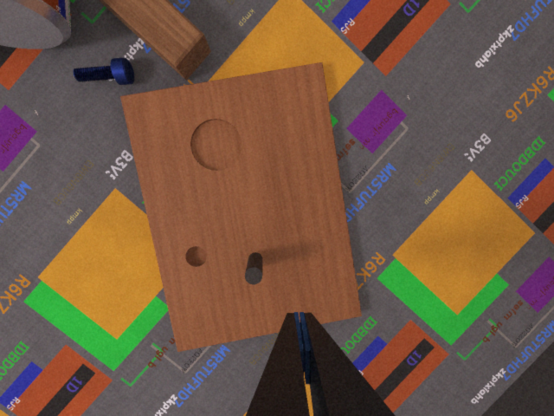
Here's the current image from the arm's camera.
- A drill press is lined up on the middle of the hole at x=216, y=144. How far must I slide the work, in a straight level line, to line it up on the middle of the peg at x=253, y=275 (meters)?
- ~0.080 meters
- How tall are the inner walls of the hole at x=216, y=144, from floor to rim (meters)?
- ~0.003 meters
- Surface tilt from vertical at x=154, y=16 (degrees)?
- ~90 deg
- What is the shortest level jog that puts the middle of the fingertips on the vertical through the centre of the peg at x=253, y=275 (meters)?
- ~0.025 meters
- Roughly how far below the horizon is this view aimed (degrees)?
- ~84 deg
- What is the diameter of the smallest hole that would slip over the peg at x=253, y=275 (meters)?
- ~0.010 meters
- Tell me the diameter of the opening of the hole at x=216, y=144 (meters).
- ~0.033 meters
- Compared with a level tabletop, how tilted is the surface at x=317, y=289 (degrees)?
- ~0 deg
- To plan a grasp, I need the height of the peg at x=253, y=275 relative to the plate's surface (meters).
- ~0.034 meters
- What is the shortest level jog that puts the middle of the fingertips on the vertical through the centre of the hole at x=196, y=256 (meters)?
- ~0.063 meters
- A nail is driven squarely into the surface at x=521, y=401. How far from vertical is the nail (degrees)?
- ~90 deg
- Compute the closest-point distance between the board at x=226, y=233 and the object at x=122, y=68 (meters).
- ~0.007 meters
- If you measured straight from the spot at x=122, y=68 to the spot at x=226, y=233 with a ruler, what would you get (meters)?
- ~0.118 meters
